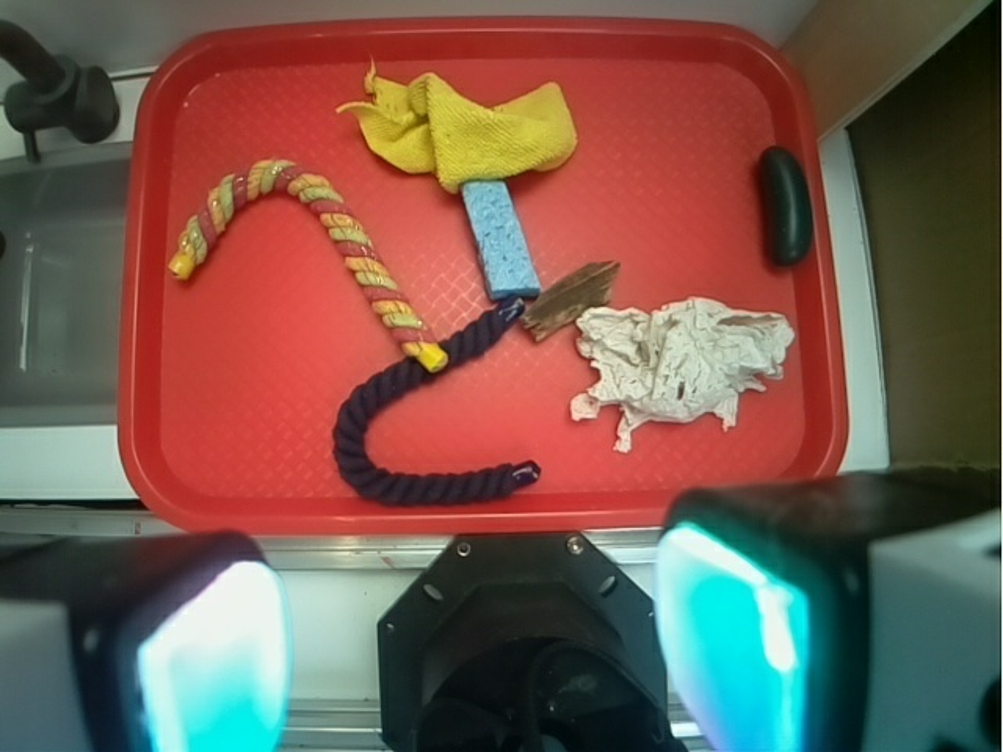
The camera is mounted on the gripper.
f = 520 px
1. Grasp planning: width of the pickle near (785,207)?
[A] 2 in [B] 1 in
B
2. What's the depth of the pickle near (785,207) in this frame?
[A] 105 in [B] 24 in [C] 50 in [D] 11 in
D
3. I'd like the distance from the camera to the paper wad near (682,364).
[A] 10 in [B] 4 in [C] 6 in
A
